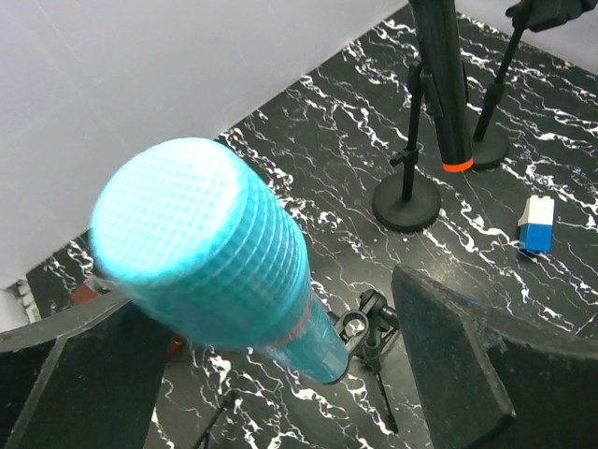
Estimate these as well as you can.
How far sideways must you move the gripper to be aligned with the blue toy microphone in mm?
left: 17 millimeters

